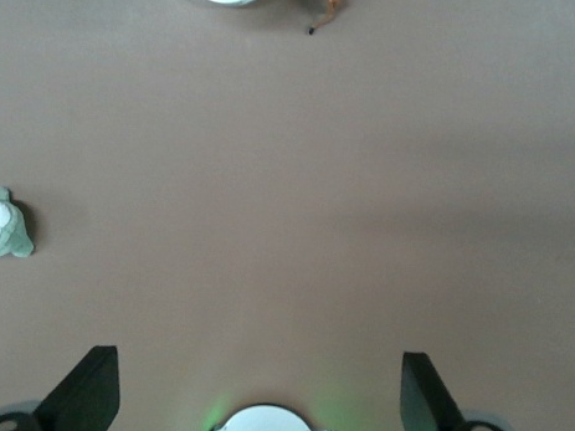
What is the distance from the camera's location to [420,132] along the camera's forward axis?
0.60 meters

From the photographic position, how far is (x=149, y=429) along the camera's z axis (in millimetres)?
763

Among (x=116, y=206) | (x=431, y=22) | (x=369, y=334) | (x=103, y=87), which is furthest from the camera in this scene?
(x=369, y=334)

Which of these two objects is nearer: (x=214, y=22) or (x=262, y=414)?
(x=214, y=22)

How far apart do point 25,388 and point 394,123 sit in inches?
26.64

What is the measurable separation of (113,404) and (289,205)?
1.626 ft

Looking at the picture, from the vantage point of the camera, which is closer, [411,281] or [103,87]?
[103,87]

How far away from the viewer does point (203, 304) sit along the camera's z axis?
2.264ft

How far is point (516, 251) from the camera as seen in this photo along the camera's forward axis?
0.64 metres

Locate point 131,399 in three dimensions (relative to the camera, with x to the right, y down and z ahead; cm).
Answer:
(-24.0, 28.1, 74.7)

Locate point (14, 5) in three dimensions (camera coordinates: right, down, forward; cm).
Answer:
(-33.4, -25.6, 57.5)

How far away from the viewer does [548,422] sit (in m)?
0.73

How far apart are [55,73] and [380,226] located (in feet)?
1.51

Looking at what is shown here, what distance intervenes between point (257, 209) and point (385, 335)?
259mm

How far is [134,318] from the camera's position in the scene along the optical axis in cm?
70.2

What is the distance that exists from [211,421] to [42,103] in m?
0.52

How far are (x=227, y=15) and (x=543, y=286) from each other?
0.55 m

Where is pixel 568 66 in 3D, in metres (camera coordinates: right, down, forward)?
(0.340, -0.180, 0.568)

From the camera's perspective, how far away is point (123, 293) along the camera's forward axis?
2.267 ft

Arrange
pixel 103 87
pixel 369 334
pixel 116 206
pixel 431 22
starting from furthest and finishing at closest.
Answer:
1. pixel 369 334
2. pixel 116 206
3. pixel 103 87
4. pixel 431 22

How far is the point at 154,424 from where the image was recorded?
0.76m

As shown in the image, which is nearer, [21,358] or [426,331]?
[426,331]

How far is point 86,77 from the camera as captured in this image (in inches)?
23.58
